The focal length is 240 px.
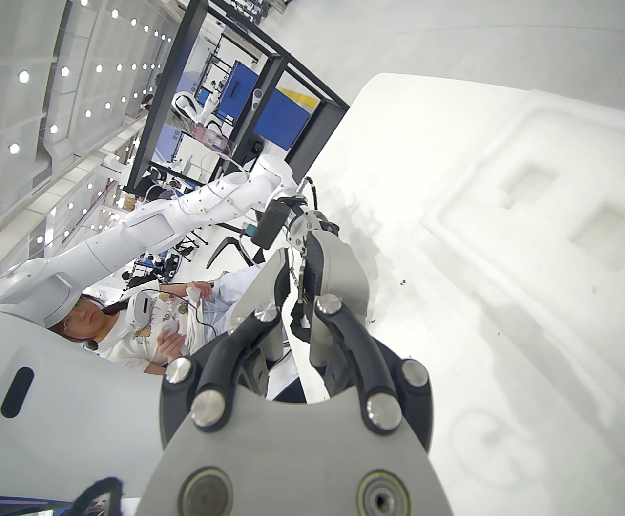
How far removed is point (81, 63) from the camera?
141.43 inches

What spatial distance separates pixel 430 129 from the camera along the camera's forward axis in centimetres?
39.8

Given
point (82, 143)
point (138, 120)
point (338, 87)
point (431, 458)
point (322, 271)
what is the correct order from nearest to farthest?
point (322, 271), point (431, 458), point (338, 87), point (82, 143), point (138, 120)

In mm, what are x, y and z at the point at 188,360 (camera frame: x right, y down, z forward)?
(-36, 35, 72)

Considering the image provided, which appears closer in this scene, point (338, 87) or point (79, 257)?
point (79, 257)

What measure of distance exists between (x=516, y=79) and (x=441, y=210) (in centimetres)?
114.1

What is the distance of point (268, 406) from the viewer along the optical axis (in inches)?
2.37

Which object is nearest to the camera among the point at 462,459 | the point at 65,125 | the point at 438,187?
the point at 462,459

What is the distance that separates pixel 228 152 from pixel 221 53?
16.503 ft

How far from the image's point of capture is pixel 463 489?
0.225m

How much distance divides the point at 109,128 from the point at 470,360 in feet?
24.485

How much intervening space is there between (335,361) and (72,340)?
1088mm

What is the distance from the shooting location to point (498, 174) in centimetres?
26.4

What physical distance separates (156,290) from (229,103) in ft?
5.357

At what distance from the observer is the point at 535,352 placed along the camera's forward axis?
0.218m

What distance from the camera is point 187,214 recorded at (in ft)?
1.566

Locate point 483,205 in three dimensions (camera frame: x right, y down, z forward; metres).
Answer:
(0.218, -0.054, 0.269)

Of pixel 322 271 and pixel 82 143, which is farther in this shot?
pixel 82 143

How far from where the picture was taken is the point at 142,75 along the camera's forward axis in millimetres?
5244

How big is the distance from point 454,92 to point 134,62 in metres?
7.107

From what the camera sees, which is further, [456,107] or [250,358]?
[456,107]

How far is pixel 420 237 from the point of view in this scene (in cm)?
36.1

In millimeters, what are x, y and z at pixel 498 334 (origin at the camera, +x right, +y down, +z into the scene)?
(222, 96, 249)
